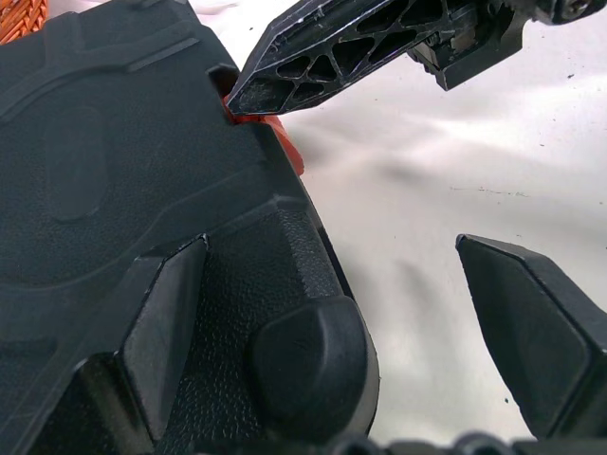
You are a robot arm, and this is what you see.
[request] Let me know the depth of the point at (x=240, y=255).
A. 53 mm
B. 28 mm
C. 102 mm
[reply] C. 102 mm
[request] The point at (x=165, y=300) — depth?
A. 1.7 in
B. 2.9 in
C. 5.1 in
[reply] B. 2.9 in
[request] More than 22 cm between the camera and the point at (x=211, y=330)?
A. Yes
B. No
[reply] B. No
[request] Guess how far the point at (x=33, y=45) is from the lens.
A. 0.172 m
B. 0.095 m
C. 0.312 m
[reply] A. 0.172 m
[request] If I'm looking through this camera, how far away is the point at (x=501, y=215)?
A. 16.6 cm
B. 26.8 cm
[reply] A. 16.6 cm
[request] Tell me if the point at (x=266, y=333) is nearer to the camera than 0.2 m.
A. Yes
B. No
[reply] A. Yes
